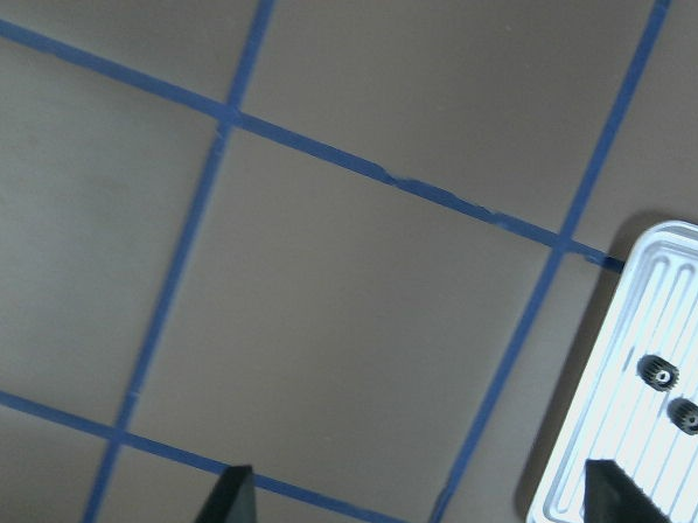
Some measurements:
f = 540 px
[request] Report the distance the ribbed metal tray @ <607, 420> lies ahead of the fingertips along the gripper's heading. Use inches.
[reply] Around 9.2 inches to go.
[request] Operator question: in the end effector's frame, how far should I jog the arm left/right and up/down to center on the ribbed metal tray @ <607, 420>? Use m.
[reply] Go 0.156 metres to the right and 0.069 metres down.
